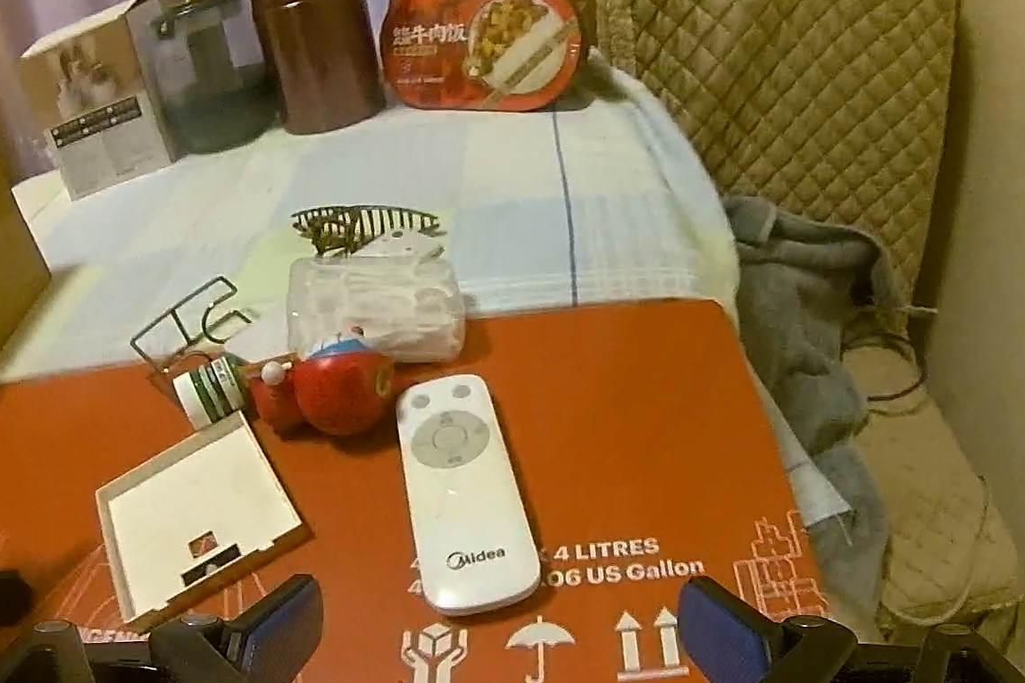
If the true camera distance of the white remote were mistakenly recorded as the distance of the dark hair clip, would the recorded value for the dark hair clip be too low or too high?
too low
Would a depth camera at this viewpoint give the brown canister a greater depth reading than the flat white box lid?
yes
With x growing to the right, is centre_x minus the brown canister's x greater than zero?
yes
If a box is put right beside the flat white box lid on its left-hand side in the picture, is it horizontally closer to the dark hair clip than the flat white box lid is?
no
